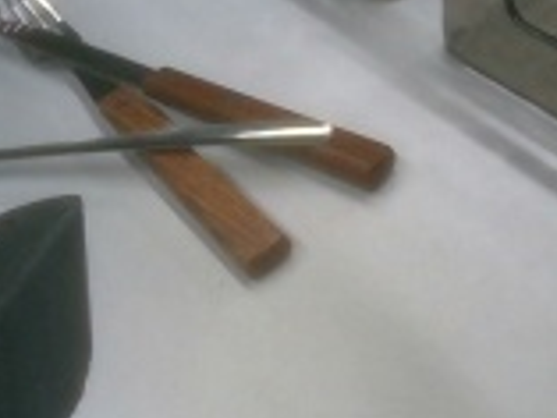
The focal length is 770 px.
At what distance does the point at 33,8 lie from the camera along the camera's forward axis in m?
0.345

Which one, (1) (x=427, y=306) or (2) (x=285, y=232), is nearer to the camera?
(1) (x=427, y=306)

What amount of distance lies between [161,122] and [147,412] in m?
0.103

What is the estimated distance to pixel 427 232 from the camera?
0.233 m

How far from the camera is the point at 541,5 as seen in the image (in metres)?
0.282

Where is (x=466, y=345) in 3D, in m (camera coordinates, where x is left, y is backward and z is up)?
(-0.050, -0.208, -0.036)

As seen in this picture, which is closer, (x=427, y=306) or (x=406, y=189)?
(x=427, y=306)

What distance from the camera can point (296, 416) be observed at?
8.00 inches

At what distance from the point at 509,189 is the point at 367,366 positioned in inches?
2.90

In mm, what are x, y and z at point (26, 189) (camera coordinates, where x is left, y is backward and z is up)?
(90, -274, 7)

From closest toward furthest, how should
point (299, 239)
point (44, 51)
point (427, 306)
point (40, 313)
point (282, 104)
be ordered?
1. point (40, 313)
2. point (427, 306)
3. point (299, 239)
4. point (282, 104)
5. point (44, 51)

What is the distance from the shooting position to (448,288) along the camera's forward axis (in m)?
0.219

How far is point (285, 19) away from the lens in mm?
311

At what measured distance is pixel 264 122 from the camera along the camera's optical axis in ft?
0.826

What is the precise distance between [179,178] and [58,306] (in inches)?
6.38

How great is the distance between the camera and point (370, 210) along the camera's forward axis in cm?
24.2

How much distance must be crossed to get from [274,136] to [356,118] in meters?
0.035

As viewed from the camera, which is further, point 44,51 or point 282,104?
point 44,51

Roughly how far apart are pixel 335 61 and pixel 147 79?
0.070 m

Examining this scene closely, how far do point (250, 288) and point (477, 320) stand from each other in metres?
0.066

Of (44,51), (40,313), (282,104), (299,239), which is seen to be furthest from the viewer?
(44,51)

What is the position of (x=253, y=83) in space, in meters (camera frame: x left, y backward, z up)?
(0.009, -0.290, 0.048)

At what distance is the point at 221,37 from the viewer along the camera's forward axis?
311mm
